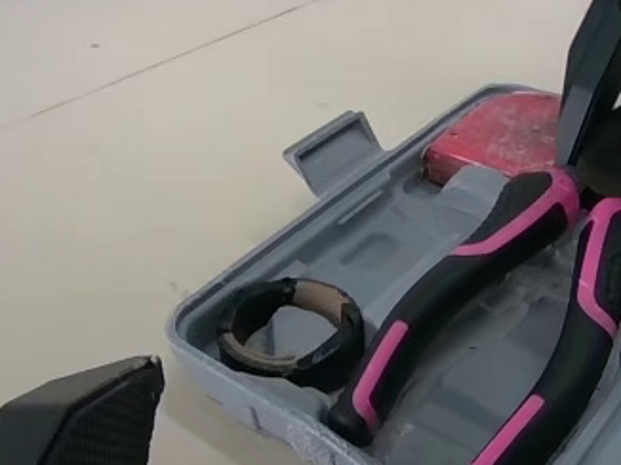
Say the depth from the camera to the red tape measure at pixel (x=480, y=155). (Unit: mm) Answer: 286
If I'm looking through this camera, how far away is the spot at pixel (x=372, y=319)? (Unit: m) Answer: 0.224
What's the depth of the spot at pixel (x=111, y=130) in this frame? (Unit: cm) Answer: 34.8
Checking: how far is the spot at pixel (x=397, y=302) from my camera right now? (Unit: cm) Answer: 22.7
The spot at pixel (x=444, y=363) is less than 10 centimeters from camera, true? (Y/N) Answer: N.
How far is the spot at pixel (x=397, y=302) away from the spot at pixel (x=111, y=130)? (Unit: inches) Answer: 7.1
